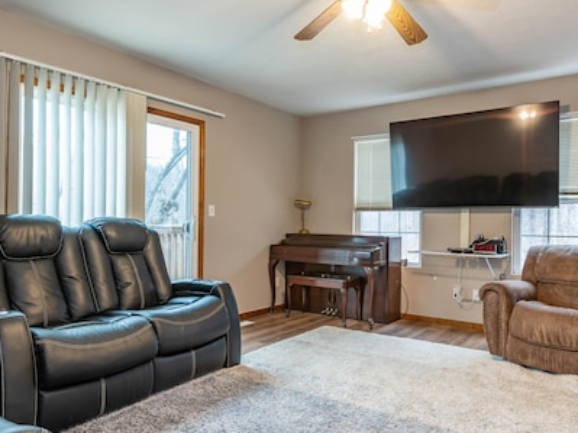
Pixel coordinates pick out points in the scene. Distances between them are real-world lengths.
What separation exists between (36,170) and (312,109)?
3074 millimetres

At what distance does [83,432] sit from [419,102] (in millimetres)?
4198

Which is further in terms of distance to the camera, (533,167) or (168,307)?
(533,167)

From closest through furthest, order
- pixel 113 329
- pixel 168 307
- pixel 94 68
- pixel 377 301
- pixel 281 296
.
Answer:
pixel 113 329 < pixel 168 307 < pixel 94 68 < pixel 377 301 < pixel 281 296

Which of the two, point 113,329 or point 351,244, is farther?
point 351,244

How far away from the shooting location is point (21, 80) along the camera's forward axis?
320 centimetres

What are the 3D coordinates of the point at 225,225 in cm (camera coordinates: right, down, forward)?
(-65, 10, 472)

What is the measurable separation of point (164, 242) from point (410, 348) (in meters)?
2.44

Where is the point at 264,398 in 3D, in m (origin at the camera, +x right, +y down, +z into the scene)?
(-0.13, 1.08, 2.57)

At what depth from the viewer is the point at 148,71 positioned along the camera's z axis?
4.02m

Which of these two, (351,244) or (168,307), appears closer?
(168,307)

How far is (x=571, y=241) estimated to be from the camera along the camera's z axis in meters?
3.69

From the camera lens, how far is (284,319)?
4801 millimetres

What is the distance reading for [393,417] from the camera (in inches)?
88.8

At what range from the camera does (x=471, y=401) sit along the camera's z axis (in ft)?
7.93

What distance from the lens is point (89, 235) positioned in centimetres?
318

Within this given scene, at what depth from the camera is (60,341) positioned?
7.37 ft

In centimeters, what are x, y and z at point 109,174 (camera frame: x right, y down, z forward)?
(-141, -33, 366)

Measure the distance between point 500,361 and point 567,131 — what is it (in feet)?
7.37

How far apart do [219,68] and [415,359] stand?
3.06 m

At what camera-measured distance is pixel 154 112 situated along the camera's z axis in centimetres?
410

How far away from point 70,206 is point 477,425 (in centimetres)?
313

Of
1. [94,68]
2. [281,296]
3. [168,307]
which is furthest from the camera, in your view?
[281,296]
